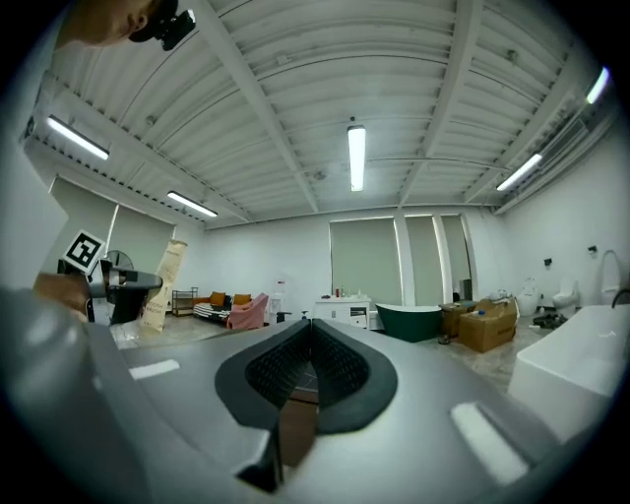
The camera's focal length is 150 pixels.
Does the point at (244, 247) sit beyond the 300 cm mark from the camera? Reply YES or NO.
YES
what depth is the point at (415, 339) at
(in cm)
around 196.2 cm
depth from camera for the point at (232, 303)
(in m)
around 3.245 m
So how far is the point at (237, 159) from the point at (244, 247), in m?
around 2.316 m
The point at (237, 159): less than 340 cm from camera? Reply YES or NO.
YES
